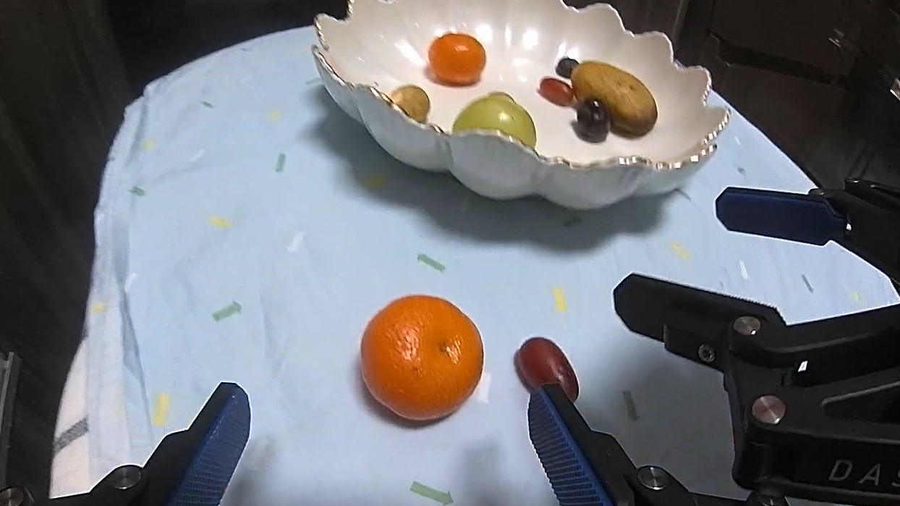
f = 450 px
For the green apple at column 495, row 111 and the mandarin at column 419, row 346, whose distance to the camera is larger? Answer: the green apple
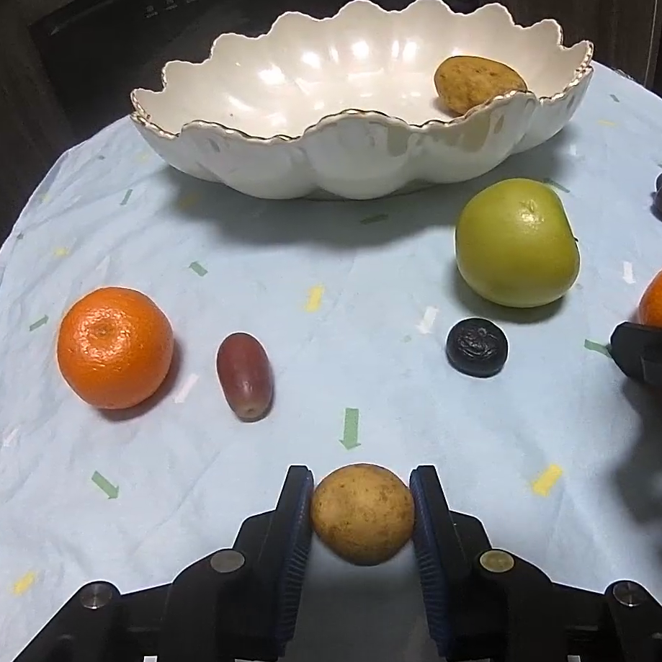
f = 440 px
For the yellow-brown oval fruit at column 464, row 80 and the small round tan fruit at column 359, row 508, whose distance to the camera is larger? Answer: the yellow-brown oval fruit
